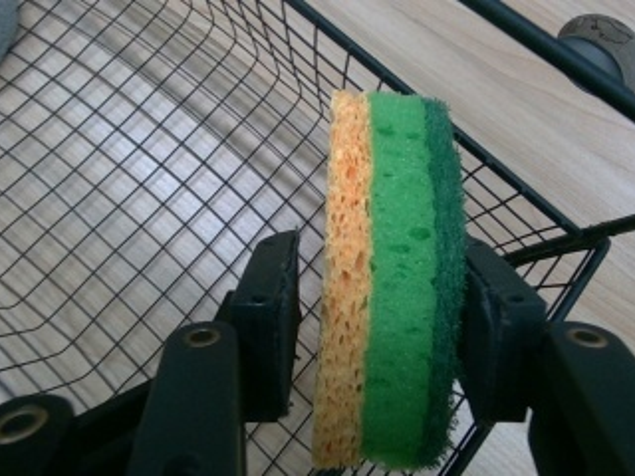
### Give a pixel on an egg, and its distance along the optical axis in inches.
I don't see any egg in this image.

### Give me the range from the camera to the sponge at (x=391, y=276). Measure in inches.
3.0 inches

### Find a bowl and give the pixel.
This photo doesn't show any bowl.

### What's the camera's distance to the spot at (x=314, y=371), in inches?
6.8 inches

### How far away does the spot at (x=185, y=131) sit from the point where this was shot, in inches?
7.6 inches

